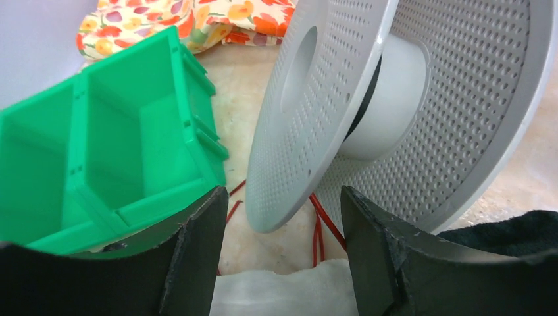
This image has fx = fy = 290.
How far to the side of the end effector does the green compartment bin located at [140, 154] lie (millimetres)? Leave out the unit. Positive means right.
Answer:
-171
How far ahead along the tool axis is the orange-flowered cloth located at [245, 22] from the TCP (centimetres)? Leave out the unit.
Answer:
21.8
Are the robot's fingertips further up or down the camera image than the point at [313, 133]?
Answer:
down
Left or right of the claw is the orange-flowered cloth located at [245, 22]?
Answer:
left
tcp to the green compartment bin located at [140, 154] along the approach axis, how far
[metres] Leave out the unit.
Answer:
0.140
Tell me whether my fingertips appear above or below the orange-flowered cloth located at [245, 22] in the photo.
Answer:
below
